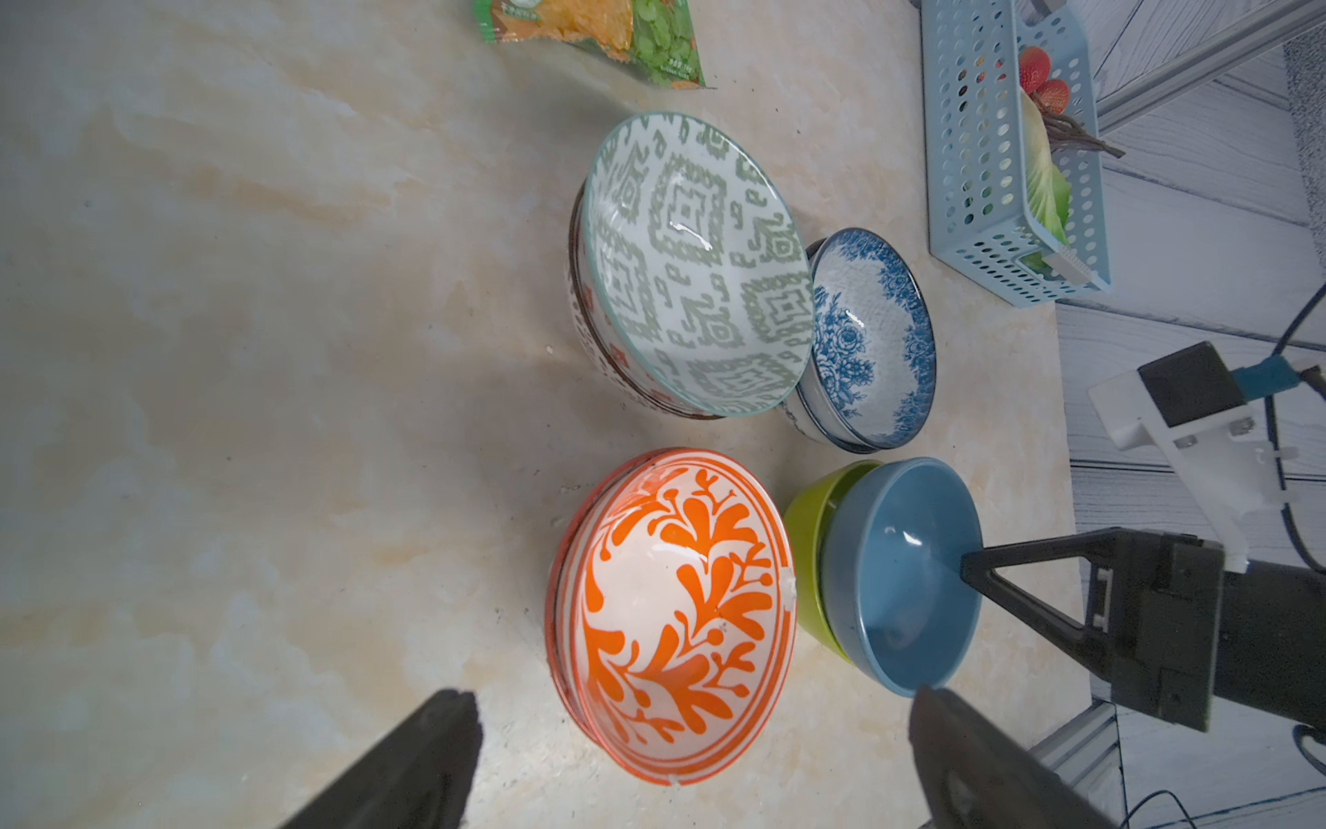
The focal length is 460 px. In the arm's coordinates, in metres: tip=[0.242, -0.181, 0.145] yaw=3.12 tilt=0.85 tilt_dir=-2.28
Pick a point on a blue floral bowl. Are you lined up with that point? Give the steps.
Blue floral bowl: at (867, 381)
Where the gripper would land if lowered straight down: (556, 628)
Gap right in the picture ≈ 0.214 m
Gap up in the picture ≈ 0.110 m
Picture right, in the arm's axes = (cos(yaw), sin(yaw)) = (cos(3.12), sin(3.12)) = (-1.000, 0.022)
Picture up, in the arm's axes = (-sin(yaw), cos(yaw)) = (-0.022, -1.000)
Move = gap right × picture right + gap up × picture up = 0.214 × (-1.000, 0.022) + 0.110 × (-0.022, -1.000) = (-0.216, -0.105) m
Goal = tip + move = (0.242, -0.181) + (-0.216, -0.105) = (0.026, -0.286) m
Length of the move = √((-0.216)² + (-0.105)²) = 0.240 m
Lined up (within 0.02 m)? 0.240 ≥ 0.02, so no
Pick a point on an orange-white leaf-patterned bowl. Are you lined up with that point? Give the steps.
Orange-white leaf-patterned bowl: at (679, 631)
Where the gripper would land if lowered straight down: (556, 628)
Gap right in the picture ≈ 0.077 m
Gap up in the picture ≈ -0.019 m
Picture right, in the arm's axes = (cos(yaw), sin(yaw)) = (cos(3.12), sin(3.12)) = (-1.000, 0.022)
Picture up, in the arm's axes = (-sin(yaw), cos(yaw)) = (-0.022, -1.000)
Move = gap right × picture right + gap up × picture up = 0.077 × (-1.000, 0.022) + (-0.019) × (-0.022, -1.000) = (-0.077, 0.021) m
Goal = tip + move = (0.242, -0.181) + (-0.077, 0.021) = (0.165, -0.160) m
Length of the move = √((-0.077)² + 0.021²) = 0.080 m
Lined up (within 0.02 m)? 0.080 ≥ 0.02, so no
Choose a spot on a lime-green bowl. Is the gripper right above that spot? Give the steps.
Lime-green bowl: at (808, 516)
Where the gripper would land if lowered straight down: (556, 628)
Gap right in the picture ≈ 0.148 m
Gap up in the picture ≈ 0.030 m
Picture right, in the arm's axes = (cos(yaw), sin(yaw)) = (cos(3.12), sin(3.12)) = (-1.000, 0.022)
Picture up, in the arm's axes = (-sin(yaw), cos(yaw)) = (-0.022, -1.000)
Move = gap right × picture right + gap up × picture up = 0.148 × (-1.000, 0.022) + 0.030 × (-0.022, -1.000) = (-0.149, -0.027) m
Goal = tip + move = (0.242, -0.181) + (-0.149, -0.027) = (0.093, -0.208) m
Length of the move = √((-0.149)² + (-0.027)²) = 0.151 m
Lined up (within 0.02 m)? 0.151 ≥ 0.02, so no
